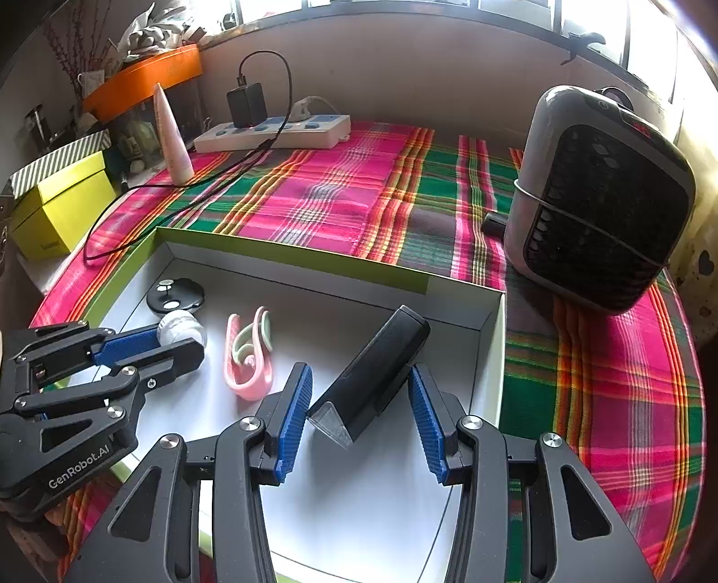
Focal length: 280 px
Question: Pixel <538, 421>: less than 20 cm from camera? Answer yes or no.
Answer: Yes

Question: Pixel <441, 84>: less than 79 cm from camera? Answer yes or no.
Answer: Yes

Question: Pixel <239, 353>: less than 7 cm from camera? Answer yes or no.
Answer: No

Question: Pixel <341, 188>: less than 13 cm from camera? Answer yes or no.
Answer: No

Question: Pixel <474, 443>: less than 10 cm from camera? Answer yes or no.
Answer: Yes

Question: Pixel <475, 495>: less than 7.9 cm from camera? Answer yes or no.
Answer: Yes

